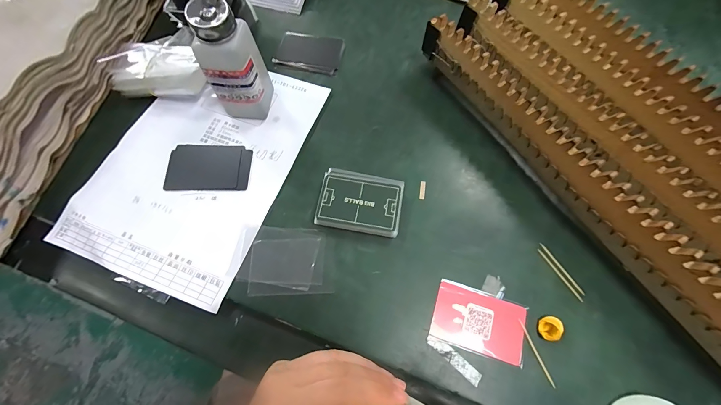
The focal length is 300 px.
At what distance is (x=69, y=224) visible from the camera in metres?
0.330

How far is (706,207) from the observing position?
0.867 feet

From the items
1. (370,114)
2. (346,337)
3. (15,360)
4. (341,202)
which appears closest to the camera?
(346,337)

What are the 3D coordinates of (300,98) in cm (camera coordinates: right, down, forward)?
(-7.8, -13.6, 39.6)

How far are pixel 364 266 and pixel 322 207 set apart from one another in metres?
0.076

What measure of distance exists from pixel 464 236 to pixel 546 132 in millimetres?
131

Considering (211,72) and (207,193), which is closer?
(211,72)

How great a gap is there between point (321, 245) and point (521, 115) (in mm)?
249

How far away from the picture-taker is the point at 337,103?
1.278 ft

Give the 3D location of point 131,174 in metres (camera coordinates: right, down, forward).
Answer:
(-0.268, -0.032, 0.355)

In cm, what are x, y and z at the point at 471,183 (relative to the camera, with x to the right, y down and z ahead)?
(12.9, -2.2, 35.2)

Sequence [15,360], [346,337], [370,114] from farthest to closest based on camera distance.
[15,360] > [370,114] > [346,337]

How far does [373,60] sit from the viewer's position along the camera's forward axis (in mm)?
419

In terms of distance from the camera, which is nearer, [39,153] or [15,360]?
[39,153]

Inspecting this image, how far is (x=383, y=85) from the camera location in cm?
40.1

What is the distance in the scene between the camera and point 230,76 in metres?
0.319

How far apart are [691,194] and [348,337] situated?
340 mm

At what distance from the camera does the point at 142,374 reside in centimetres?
96.8

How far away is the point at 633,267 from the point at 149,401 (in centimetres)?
126.0

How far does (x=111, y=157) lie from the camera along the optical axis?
364 mm

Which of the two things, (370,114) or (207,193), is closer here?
(207,193)

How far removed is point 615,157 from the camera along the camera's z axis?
1.009ft

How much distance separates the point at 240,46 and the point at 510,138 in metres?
0.305
